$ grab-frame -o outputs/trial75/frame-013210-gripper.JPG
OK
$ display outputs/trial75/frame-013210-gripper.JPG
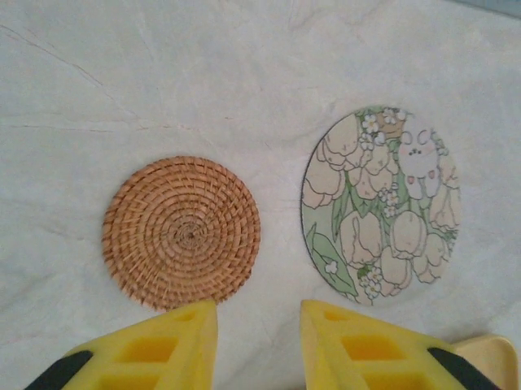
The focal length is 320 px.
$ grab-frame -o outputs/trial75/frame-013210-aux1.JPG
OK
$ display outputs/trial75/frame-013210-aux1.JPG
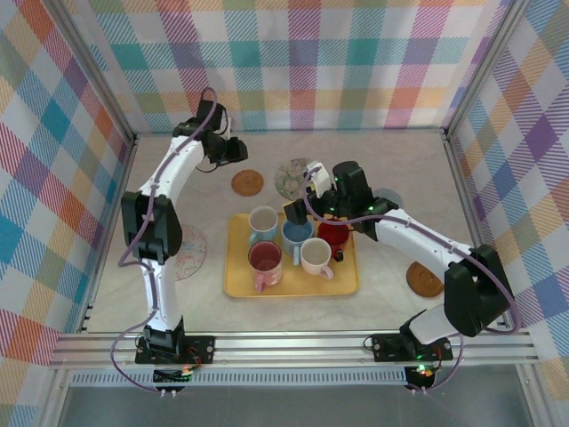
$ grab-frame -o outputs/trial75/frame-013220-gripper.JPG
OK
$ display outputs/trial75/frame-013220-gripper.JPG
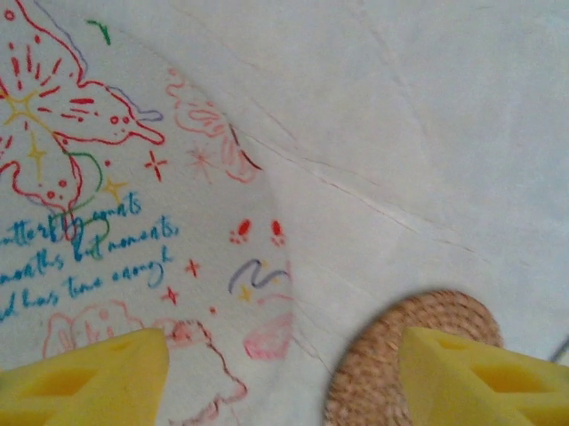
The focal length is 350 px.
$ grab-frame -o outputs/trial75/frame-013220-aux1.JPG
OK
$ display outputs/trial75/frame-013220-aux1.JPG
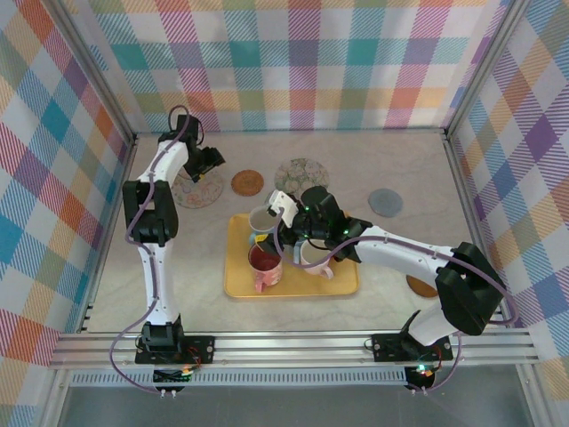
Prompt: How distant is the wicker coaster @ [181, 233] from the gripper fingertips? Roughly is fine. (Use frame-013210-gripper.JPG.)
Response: Around 0.14 meters, I'd say.

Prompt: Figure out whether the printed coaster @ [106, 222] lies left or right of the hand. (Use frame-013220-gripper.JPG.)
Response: Pretty sure it's left.

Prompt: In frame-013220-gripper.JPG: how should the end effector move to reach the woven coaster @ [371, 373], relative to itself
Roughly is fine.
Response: It needs 0.04 meters right, 0.06 meters down and 0.04 meters forward.

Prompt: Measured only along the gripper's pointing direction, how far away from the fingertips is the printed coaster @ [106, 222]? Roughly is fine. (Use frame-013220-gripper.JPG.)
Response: About 0.03 meters.

